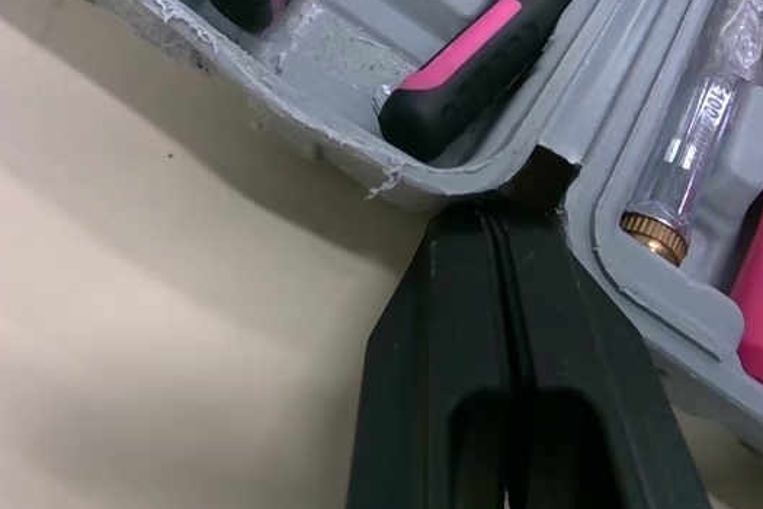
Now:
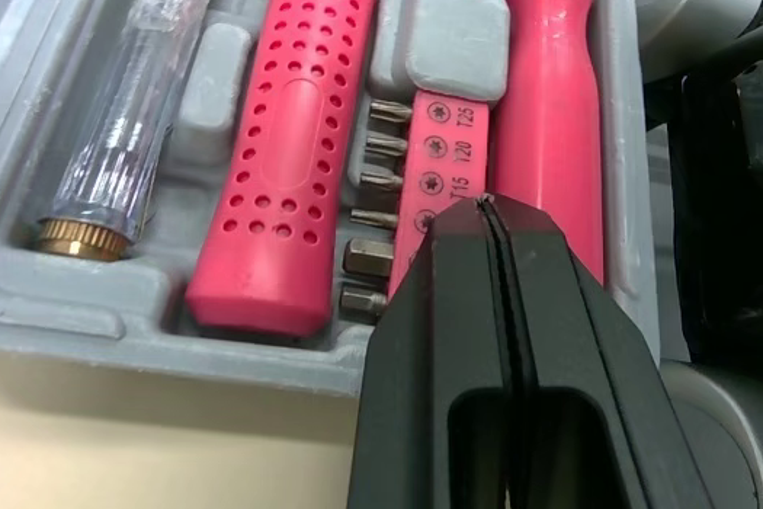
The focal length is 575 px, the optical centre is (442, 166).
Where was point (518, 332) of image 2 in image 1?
on the gripper
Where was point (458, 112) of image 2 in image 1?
out of view
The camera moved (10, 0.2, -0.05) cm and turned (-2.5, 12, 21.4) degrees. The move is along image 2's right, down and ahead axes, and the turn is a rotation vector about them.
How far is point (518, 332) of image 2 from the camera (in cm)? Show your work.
Match in image 1: it moves with the camera, so can't triangulate
Depth ≈ 6.1 cm
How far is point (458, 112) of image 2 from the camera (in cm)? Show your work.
Match in image 1: out of view, so can't triangulate
Depth ≈ 11.5 cm
